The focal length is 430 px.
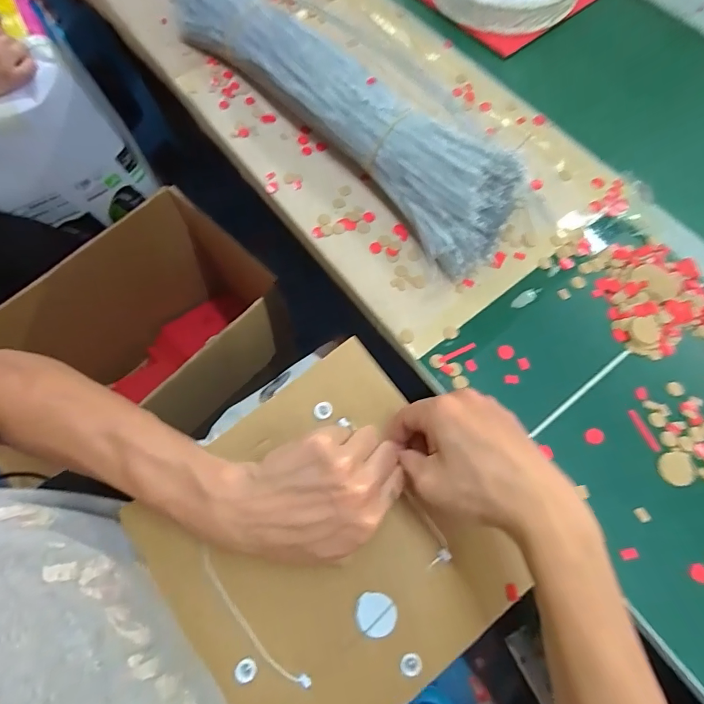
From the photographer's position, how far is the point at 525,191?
484mm

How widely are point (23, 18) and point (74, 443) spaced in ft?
2.716

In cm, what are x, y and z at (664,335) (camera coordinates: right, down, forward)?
(30.9, -1.8, 42.9)

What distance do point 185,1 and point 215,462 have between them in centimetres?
60.7

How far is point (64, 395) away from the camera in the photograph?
0.305 metres

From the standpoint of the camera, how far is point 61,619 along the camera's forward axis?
20.6cm

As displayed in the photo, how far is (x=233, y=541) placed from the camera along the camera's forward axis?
0.270 metres

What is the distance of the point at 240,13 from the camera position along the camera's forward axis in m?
0.523

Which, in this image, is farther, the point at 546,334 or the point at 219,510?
the point at 546,334

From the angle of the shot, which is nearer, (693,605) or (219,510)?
(219,510)

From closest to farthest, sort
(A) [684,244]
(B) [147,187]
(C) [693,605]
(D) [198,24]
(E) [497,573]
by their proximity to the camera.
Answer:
1. (E) [497,573]
2. (C) [693,605]
3. (A) [684,244]
4. (D) [198,24]
5. (B) [147,187]

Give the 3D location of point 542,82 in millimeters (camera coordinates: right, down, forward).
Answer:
(290, -412, 638)

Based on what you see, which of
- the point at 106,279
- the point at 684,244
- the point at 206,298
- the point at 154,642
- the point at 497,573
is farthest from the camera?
the point at 206,298

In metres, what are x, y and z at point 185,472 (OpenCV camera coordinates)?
(-0.107, 0.077, 0.279)

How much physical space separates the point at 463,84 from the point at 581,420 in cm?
44.0

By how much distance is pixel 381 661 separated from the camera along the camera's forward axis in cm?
30.0

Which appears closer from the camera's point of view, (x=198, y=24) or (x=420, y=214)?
(x=420, y=214)

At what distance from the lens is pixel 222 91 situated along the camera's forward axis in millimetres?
542

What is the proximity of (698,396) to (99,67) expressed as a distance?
150.3cm

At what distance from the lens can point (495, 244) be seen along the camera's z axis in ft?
1.476

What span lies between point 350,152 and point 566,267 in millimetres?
268

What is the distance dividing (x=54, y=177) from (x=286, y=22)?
52.4 cm

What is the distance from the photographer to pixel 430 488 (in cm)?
26.1
